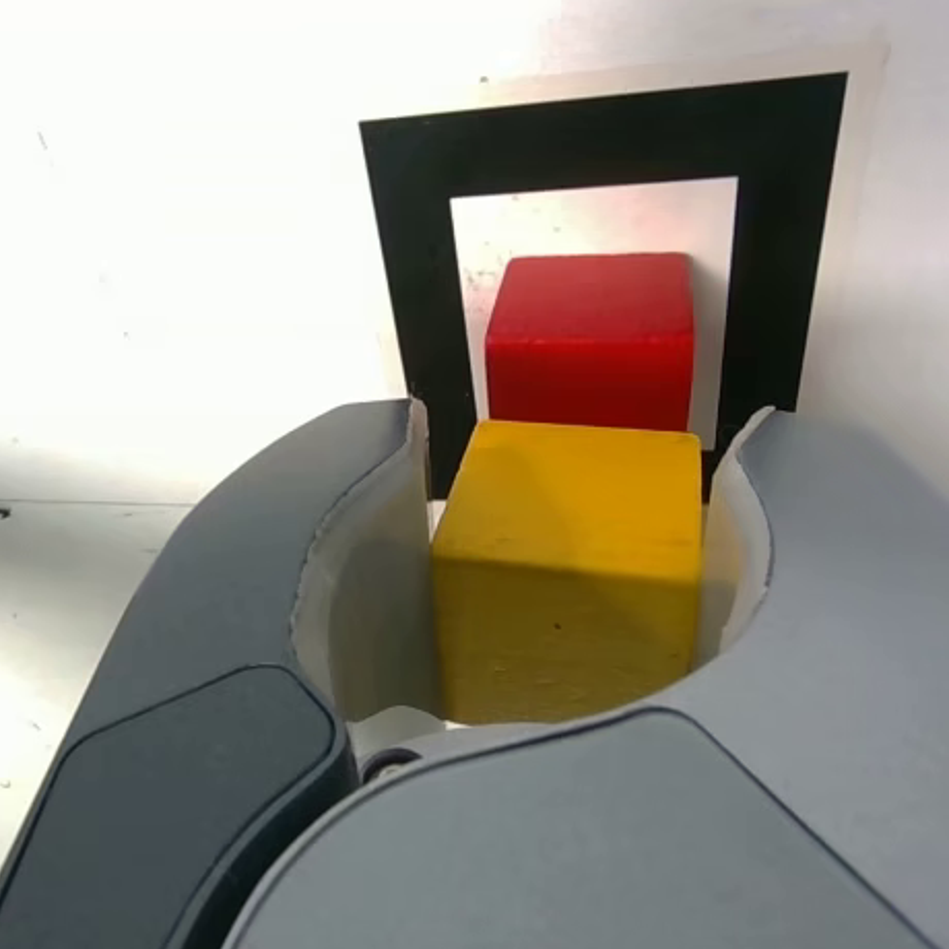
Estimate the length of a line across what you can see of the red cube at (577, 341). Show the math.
Actual size ≈ 4.0 cm
Endpoints: (485, 341), (696, 341)
Size in the image = 696 − 485 = 211 px
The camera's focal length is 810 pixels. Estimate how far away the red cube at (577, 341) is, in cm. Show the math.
Distance from the camera = focal length × actual size / size in the image = 810 × 4.0 / 211 = 15.4 cm
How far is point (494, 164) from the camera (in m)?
0.175
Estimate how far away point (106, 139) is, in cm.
18.9
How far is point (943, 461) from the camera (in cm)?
19.7
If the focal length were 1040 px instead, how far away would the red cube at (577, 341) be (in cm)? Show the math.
Distance from the camera = focal length × actual size / size in the image = 1040 × 4.0 / 211 = 19.7 cm
